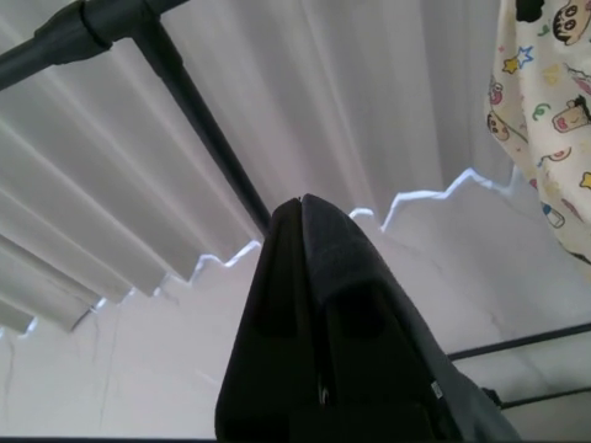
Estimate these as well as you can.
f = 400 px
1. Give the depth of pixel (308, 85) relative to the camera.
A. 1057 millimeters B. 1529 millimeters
A
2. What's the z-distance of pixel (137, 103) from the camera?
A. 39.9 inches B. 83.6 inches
A
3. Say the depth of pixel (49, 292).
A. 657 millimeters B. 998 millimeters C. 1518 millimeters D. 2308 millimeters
C
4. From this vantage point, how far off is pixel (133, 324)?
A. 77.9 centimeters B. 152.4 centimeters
B
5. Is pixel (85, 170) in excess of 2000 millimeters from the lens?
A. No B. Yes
A
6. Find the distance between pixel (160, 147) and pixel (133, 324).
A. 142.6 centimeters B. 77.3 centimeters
B
